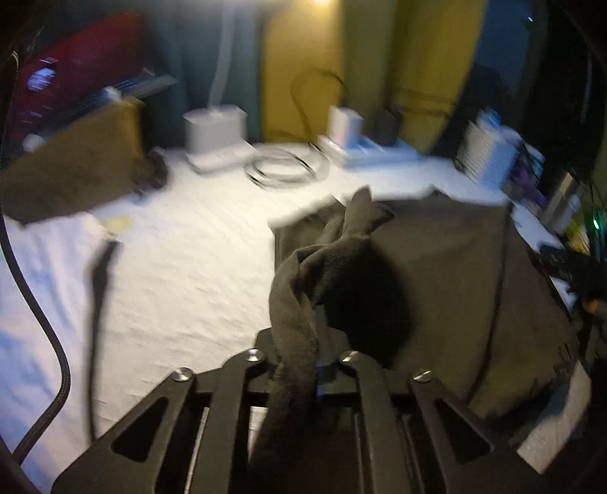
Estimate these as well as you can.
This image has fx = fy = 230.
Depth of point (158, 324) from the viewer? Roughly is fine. 15 centimetres
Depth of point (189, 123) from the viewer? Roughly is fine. 28 centimetres
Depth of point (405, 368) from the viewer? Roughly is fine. 14 centimetres
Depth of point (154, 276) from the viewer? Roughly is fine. 18 centimetres
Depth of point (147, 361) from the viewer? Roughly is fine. 13 centimetres
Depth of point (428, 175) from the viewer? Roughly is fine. 37 centimetres
